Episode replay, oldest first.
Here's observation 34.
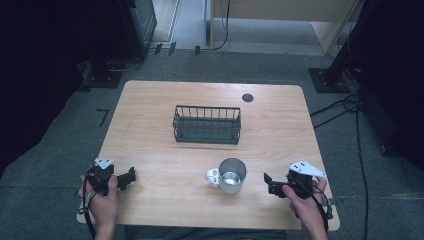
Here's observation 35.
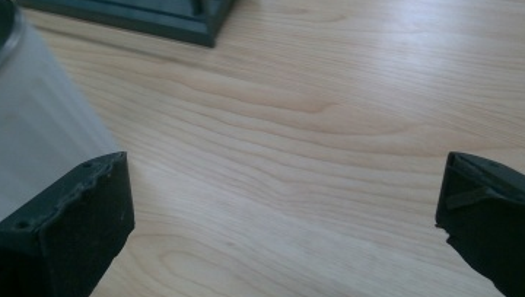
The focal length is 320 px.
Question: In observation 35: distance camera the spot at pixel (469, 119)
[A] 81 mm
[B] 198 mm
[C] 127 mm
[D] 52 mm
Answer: B

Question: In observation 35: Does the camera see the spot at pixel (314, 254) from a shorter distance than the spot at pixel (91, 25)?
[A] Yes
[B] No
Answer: A

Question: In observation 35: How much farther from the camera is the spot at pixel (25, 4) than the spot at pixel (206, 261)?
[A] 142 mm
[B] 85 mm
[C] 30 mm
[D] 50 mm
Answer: A

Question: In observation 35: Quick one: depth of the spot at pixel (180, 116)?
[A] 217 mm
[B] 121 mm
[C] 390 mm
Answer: A

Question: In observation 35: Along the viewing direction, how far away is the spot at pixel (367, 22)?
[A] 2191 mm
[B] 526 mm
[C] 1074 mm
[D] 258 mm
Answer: D

